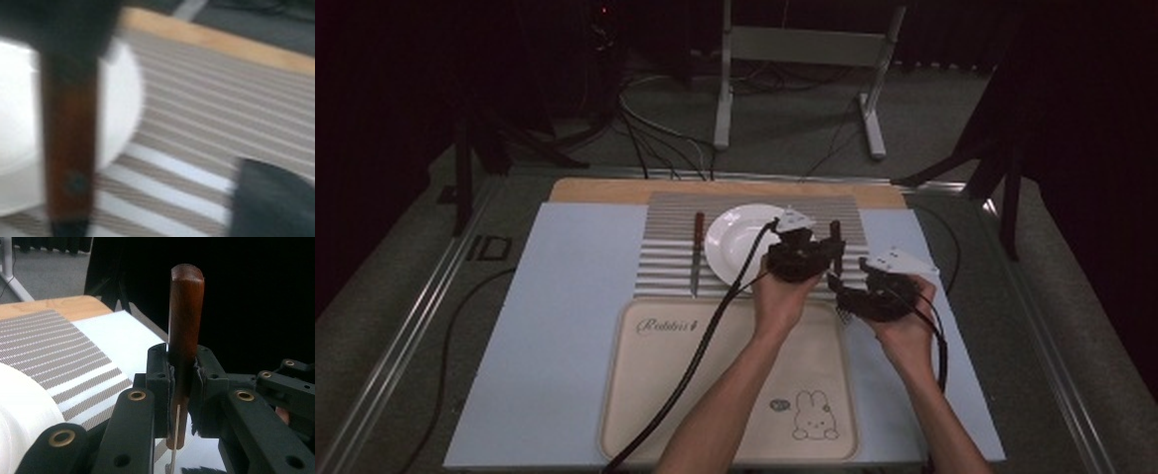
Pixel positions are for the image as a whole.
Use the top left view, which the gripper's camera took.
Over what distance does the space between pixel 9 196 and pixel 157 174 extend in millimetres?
99

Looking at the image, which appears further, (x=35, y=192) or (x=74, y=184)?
(x=35, y=192)

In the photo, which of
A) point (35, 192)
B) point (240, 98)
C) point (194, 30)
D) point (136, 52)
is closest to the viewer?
point (35, 192)

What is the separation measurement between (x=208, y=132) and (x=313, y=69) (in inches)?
6.30

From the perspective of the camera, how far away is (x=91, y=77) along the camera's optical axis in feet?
0.33

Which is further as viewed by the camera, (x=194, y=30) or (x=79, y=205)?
(x=194, y=30)

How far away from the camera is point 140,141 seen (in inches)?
11.13

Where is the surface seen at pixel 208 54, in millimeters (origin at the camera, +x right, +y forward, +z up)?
(38, 388, 50)

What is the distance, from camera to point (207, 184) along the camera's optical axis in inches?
10.47

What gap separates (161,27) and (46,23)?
36.0cm

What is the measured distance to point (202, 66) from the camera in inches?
14.22

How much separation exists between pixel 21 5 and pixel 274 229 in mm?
60

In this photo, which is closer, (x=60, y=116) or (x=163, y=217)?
(x=60, y=116)

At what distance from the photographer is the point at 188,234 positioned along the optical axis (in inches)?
9.30

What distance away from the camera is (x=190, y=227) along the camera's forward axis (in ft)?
0.79

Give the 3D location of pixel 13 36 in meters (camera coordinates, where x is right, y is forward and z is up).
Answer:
(-0.025, 0.077, 0.015)

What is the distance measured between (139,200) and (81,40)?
175mm

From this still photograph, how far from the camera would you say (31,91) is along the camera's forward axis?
28.2 cm

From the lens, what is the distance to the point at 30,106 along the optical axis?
0.893 feet

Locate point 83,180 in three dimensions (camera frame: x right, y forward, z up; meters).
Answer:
(-0.017, 0.104, -0.015)

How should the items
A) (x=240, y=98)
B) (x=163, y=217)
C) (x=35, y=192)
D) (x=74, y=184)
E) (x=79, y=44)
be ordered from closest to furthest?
(x=79, y=44)
(x=74, y=184)
(x=35, y=192)
(x=163, y=217)
(x=240, y=98)

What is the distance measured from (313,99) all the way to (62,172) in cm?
28.2

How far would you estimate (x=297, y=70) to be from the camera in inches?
16.13
